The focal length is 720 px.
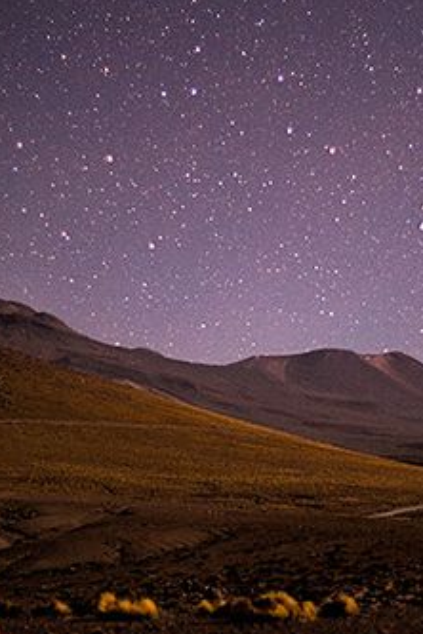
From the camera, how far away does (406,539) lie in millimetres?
19930

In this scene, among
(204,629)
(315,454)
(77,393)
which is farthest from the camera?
(77,393)

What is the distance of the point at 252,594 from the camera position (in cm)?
1322

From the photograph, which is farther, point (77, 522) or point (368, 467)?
point (368, 467)

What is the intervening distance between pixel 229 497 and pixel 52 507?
10.0m

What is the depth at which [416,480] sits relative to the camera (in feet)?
171

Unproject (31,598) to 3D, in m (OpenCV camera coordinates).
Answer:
(-3.30, 5.24, 13.46)

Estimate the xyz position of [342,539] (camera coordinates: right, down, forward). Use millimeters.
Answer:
(3758, 6441, 20121)

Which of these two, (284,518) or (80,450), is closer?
(284,518)

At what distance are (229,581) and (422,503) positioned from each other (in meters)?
24.0

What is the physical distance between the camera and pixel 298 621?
29.4ft

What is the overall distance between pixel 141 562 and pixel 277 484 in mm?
25358

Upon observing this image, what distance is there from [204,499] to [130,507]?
6.62m

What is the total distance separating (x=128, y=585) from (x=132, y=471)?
102ft

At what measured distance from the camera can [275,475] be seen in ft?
159

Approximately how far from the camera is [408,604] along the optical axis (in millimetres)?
10248

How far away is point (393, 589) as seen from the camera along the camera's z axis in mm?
12642

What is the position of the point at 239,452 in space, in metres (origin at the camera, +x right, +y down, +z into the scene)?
(2.45, 11.76, 61.29)

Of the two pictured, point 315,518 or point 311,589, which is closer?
point 311,589

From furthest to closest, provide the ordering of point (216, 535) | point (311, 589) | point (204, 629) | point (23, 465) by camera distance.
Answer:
point (23, 465), point (216, 535), point (311, 589), point (204, 629)

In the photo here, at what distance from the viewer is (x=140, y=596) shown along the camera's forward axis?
13.2 metres

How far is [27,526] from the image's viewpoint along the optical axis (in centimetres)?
2365

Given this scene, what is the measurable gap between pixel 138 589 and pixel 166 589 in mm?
566
